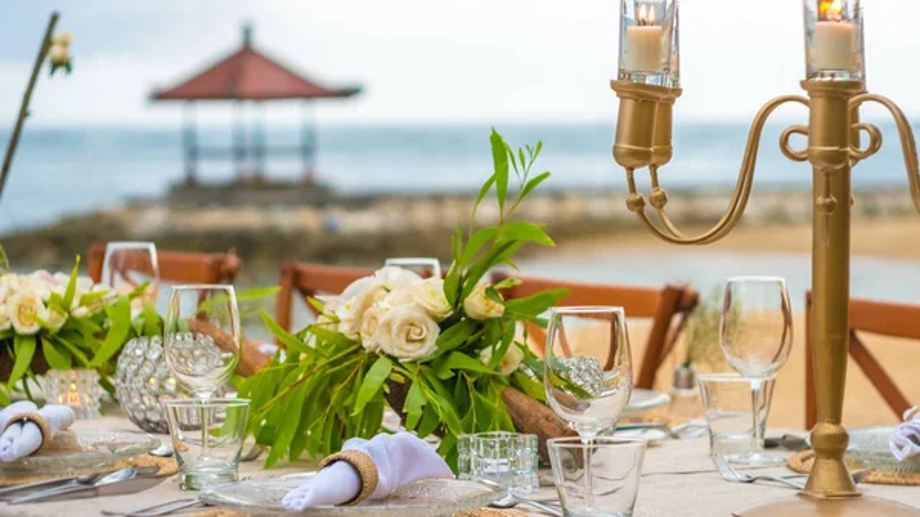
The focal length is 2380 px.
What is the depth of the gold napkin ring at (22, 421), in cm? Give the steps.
Endpoints: (10, 416), (50, 438)
Real span ≈ 4.9 cm
Apparent span = √((50 - 10)² + (438 - 416)²) = 46 px
Distance = focal length · real span / apparent span = 2380 · 4.9 / 46 = 253.5 cm
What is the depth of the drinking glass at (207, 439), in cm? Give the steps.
Endpoints: (199, 399), (199, 490)
Real span ≈ 9.2 cm
Apparent span = 490 - 399 = 91 px
Distance = focal length · real span / apparent span = 2380 · 9.2 / 91 = 240.6 cm
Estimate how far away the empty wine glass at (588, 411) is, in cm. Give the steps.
Endpoints: (587, 306), (587, 505)
Real span ≈ 19.1 cm
Apparent span = 505 - 306 = 199 px
Distance = focal length · real span / apparent span = 2380 · 19.1 / 199 = 228.4 cm
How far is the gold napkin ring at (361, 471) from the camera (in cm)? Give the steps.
Endpoints: (339, 451), (365, 500)
Real span ≈ 5.3 cm
Apparent span = √((365 - 339)² + (500 - 451)²) = 55 px
Distance = focal length · real span / apparent span = 2380 · 5.3 / 55 = 229.3 cm
